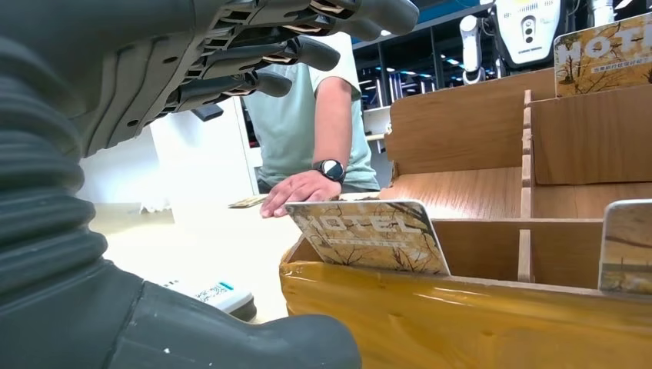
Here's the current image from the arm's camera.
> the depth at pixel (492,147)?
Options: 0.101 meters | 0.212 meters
0.212 meters
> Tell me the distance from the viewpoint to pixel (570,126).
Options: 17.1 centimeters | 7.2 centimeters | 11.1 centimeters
17.1 centimeters
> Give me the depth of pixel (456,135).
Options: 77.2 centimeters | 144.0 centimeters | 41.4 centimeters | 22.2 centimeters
22.2 centimeters
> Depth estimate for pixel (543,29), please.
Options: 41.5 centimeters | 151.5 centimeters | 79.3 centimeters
151.5 centimeters
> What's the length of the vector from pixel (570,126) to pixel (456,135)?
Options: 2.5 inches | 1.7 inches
2.5 inches
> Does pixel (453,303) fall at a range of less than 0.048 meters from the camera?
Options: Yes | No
No
